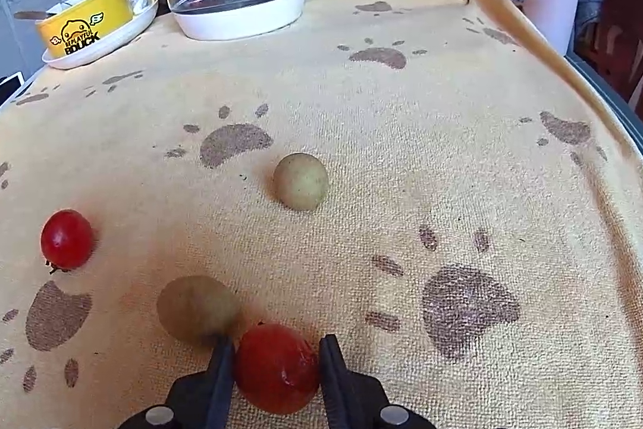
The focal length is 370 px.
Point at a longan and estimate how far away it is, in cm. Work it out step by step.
Position in the image: (197, 307)
Edges: (160, 292), (234, 327)
Size in the image = sqrt((234 - 160)**2 + (327 - 292)**2) = 82 px
True size ~ 3.0 cm
Depth = focal length * true size / size in the image = 370 * 3.0 / 82 = 13.5 cm
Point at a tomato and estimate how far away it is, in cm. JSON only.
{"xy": [278, 366], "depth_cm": 10.8}
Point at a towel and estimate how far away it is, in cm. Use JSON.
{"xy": [398, 128], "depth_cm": 20.2}
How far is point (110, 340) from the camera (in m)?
0.145
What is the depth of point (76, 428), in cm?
12.1
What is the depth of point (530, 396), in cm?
10.4
